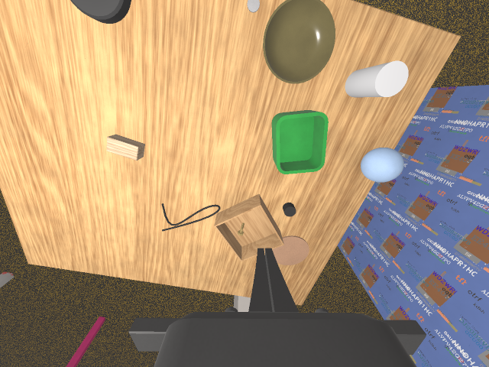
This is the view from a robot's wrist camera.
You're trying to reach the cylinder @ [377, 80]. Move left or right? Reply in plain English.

Right, as far as I can tell.

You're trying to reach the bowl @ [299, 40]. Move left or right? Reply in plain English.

Right, as far as I can tell.

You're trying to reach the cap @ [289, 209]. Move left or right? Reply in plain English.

Right, as far as I can tell.

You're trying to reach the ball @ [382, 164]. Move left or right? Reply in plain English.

Right, as far as I can tell.

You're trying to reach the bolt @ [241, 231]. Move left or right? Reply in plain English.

Left, as far as I can tell.

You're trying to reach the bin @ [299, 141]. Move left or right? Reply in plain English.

Right, as far as I can tell.

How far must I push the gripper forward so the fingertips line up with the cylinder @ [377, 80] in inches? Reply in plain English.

Approximately 7.7 inches.

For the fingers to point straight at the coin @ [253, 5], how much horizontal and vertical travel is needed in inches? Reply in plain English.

Move 0.2 inches to the left and 8.7 inches up to align with the coin @ [253, 5].

